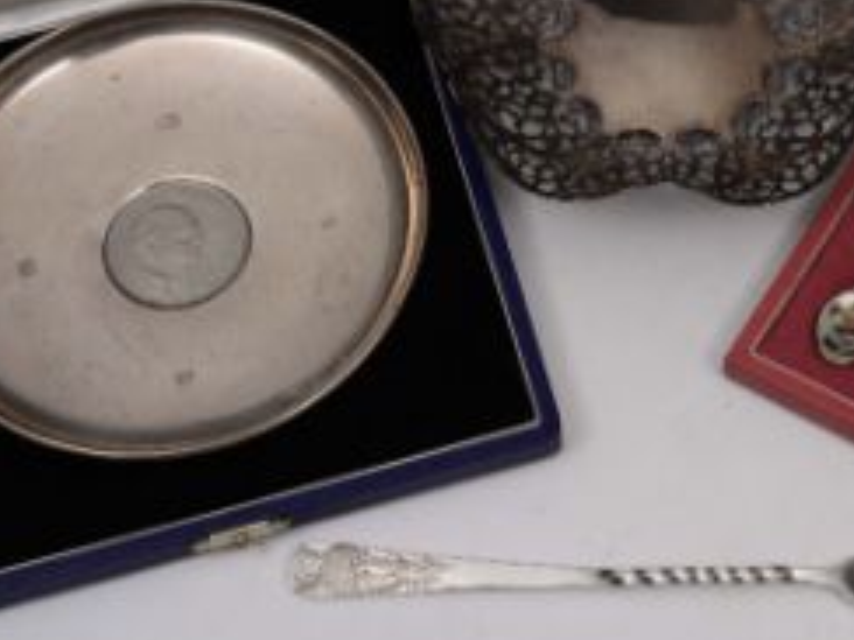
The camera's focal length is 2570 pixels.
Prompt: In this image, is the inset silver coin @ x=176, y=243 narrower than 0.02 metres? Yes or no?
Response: no

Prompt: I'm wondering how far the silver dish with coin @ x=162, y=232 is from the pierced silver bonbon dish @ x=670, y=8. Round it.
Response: 15 centimetres

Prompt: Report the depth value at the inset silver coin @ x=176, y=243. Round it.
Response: 66 centimetres

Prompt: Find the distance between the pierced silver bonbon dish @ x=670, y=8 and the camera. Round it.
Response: 68 centimetres

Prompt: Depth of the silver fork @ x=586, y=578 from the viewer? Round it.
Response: 64 centimetres

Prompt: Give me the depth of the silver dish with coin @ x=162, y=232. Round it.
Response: 67 centimetres

